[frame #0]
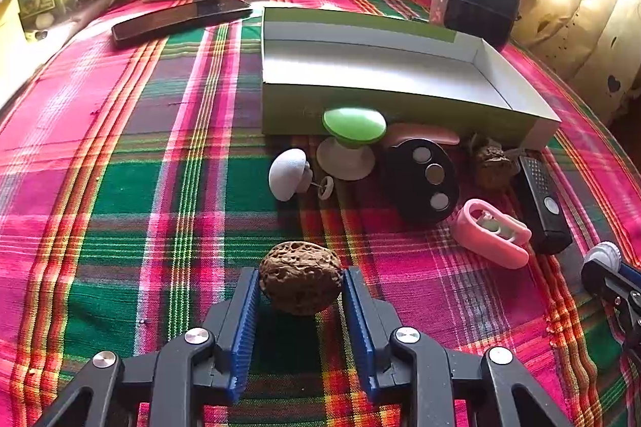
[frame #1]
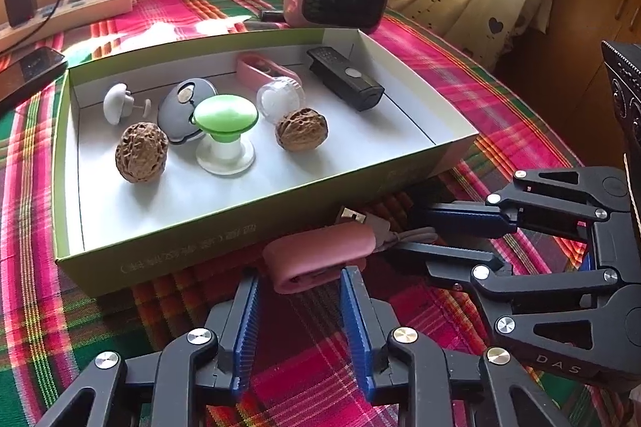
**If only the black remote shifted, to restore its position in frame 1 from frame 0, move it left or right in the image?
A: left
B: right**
A: left

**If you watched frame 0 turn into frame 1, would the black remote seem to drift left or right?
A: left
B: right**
A: left

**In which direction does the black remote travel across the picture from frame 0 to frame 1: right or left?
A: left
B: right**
A: left

